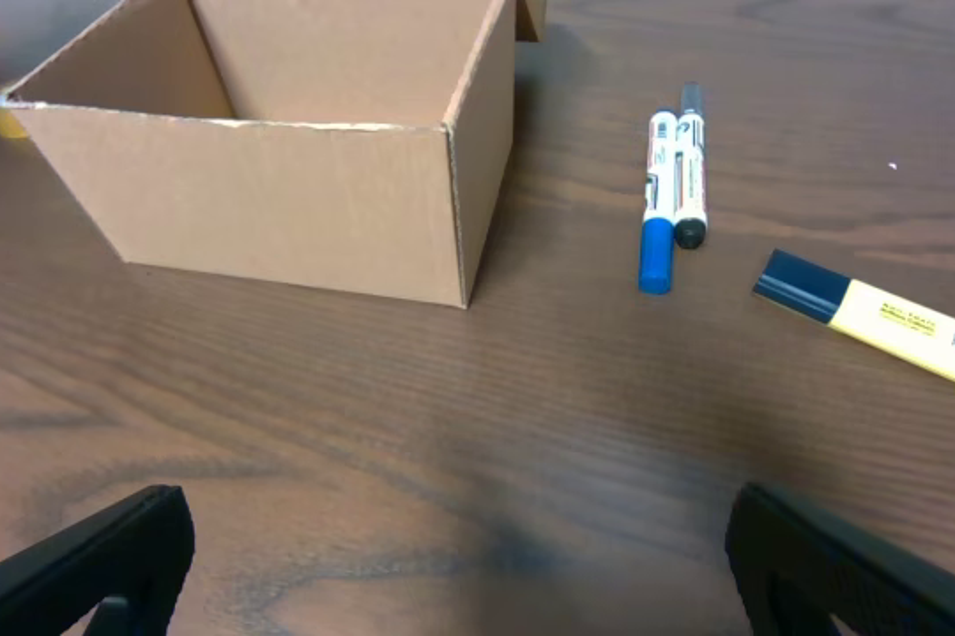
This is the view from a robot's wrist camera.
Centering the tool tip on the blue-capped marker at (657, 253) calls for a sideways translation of 9.4 centimetres to the right.
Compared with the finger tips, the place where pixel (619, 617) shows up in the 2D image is lower.
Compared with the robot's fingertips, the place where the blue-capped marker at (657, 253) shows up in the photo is higher.
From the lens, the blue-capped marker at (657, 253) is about 26.9 centimetres away.
